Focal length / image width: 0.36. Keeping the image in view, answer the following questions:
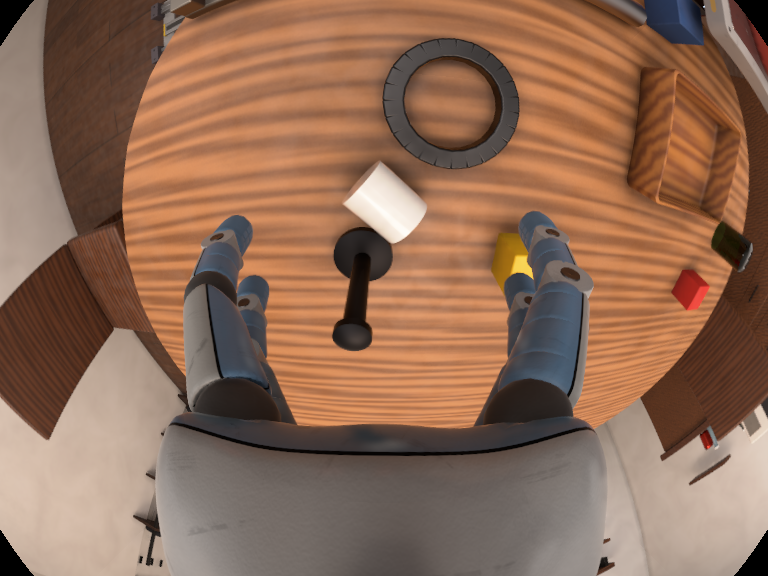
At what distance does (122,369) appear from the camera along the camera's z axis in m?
1.314

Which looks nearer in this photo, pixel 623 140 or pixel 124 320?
pixel 623 140

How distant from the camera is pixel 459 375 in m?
0.382

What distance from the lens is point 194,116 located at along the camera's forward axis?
17.0cm

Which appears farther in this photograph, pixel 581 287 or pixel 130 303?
pixel 130 303

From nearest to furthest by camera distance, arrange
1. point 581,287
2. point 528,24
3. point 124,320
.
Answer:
point 581,287
point 528,24
point 124,320

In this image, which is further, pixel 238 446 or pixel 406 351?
pixel 406 351

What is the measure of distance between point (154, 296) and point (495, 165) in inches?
17.82

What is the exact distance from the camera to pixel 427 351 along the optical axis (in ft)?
1.138

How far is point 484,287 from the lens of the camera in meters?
0.284

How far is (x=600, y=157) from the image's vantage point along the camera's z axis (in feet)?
0.613

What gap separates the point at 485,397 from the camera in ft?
1.400

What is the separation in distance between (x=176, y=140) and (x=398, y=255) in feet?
0.827

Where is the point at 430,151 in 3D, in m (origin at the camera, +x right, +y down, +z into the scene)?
(0.035, -0.103, 0.187)

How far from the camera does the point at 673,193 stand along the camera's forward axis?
0.188m

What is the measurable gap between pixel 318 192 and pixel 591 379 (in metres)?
0.582

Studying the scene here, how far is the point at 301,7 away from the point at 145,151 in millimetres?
206

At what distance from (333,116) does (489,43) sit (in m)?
0.141

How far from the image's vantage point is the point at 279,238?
250mm

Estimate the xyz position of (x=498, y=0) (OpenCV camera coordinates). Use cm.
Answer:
(9.0, -22.6, 11.4)

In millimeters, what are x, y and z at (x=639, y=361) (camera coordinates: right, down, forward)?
(568, 163, 403)

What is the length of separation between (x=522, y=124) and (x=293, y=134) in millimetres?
191

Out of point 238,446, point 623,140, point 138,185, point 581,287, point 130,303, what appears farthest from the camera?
point 130,303
